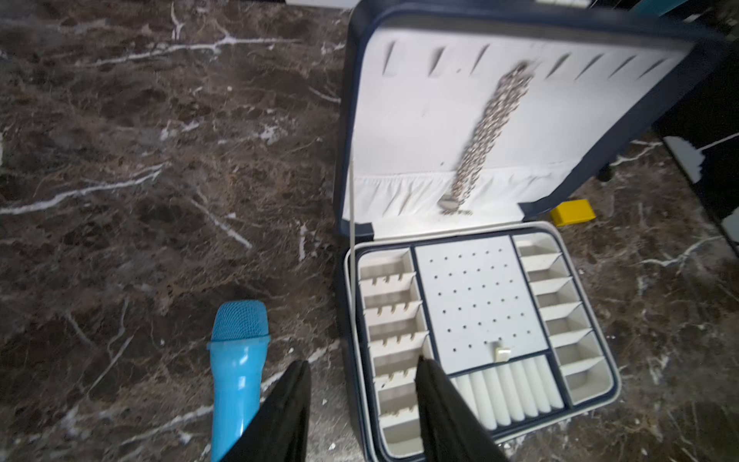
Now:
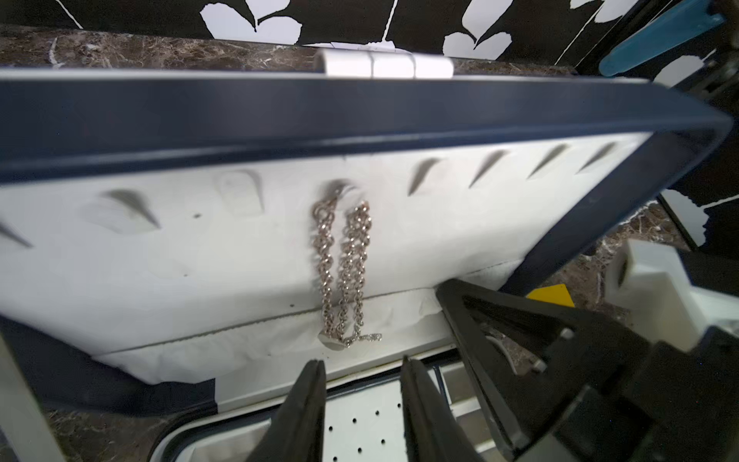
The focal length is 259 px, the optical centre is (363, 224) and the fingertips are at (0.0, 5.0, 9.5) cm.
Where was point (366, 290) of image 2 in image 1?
[486, 161]
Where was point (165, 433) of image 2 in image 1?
[353, 244]
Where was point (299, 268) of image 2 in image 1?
[466, 129]
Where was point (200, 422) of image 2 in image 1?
[369, 243]
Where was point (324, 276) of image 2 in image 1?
[473, 141]
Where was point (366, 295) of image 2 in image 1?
[484, 165]
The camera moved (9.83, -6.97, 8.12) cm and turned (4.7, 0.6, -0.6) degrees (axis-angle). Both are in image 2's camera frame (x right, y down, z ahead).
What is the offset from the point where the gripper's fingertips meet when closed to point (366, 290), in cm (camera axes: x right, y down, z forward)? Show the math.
Same point in image 1: (486, 161)
Lens distortion: small
Corrected for the turn = (486, 161) rotated by (-4.7, -0.6, 0.6) degrees = (481, 185)
Shift in x = 481 - 366 = 115 px
Pixels from centre = 481 - 363 = 118 px
Depth = (focal length × move right - pixels from centre × move ahead) / shift = (259 × 9.83 - 118 × 8.12) / 115 = (2545.97 - 958.16) / 115 = 1587.81 / 115 = 13.8 cm
Right of the camera ≈ 0.2 cm
Down from the camera ≈ 3.3 cm
Offset = (right, down, depth) - fingertips = (0.2, 3.3, 13.8) - (0.0, 5.0, 9.5) = (0.2, -1.7, 4.3) cm
Would closing now pinch that exact spot? no
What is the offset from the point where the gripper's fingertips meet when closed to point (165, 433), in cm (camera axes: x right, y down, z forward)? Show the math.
Same point in image 1: (353, 244)
Lens distortion: small
Corrected for the turn = (353, 244) rotated by (-4.7, -0.6, 0.6) degrees = (350, 265)
Shift in x = 350 - 165 = 185 px
Pixels from centre = 350 - 363 = -13 px
Depth = (focal length × move right - pixels from centre × move ahead) / shift = (259 × 9.83 - (-13) × 8.12) / 185 = (2545.97 - (-105.56)) / 185 = 2651.53 / 185 = 14.3 cm
Right of the camera ≈ -10.9 cm
Down from the camera ≈ 10.8 cm
Offset = (right, down, depth) - fingertips = (-10.9, 10.8, 14.3) - (0.0, 5.0, 9.5) = (-10.9, 5.8, 4.8) cm
Would closing now pinch that exact spot? no
